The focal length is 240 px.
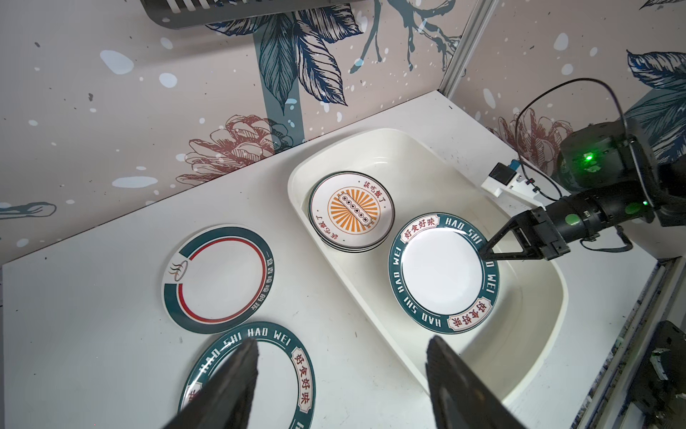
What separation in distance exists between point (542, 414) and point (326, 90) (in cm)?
69.9

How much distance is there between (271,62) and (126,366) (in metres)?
0.522

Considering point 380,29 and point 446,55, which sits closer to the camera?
point 380,29

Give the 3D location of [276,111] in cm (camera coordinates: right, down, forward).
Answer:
(-14.6, -20.5, 54.4)

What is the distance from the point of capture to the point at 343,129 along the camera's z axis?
0.677 m

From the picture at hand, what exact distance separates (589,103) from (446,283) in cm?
58.2

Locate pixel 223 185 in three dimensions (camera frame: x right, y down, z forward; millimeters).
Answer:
(-261, -50, 533)

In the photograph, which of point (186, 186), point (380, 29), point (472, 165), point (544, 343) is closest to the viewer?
point (544, 343)

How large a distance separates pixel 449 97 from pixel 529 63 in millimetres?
256

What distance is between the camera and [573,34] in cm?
55.5

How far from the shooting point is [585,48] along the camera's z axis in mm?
549

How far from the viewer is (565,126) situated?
64.0cm

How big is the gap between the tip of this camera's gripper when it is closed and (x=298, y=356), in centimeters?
32.4

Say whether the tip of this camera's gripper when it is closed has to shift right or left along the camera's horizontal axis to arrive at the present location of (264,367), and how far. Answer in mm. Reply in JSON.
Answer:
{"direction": "left", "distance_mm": 116}

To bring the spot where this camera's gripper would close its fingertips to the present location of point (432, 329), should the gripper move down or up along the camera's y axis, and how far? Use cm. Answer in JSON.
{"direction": "down", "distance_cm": 11.9}

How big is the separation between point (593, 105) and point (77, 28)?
3.197 ft

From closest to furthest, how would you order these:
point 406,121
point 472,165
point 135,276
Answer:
point 135,276 → point 472,165 → point 406,121

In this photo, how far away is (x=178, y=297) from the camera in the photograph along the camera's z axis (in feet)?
1.298

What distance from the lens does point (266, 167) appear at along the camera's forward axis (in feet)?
1.879

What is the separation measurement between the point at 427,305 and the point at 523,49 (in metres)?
0.697

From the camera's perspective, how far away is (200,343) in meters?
0.374

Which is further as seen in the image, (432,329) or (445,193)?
(445,193)

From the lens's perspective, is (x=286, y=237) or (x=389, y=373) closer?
(x=389, y=373)

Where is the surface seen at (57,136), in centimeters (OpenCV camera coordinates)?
(-41.4, -9.9, 35.0)

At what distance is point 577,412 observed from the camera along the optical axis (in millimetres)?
381

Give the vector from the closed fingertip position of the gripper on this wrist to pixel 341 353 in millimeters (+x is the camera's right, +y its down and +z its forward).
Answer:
(0, 166, 293)

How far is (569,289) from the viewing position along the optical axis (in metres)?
0.490
